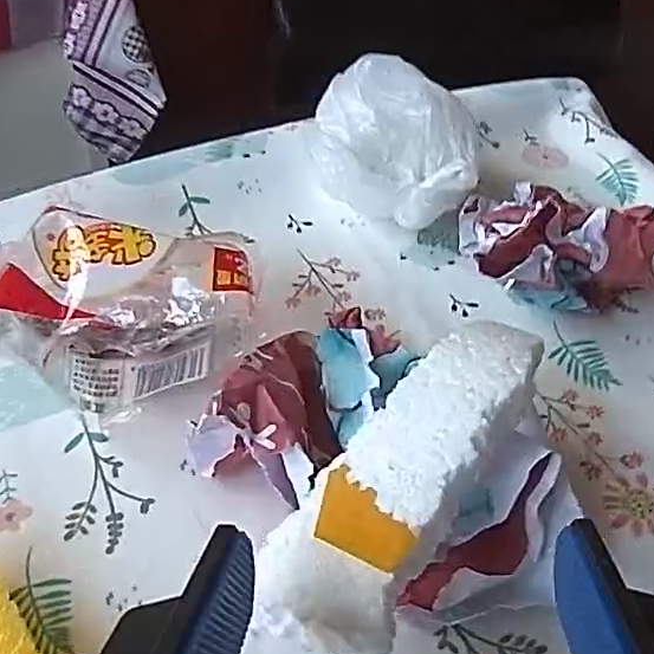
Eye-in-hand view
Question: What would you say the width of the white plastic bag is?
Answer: Width-wise, the white plastic bag comes in at 6.1 cm.

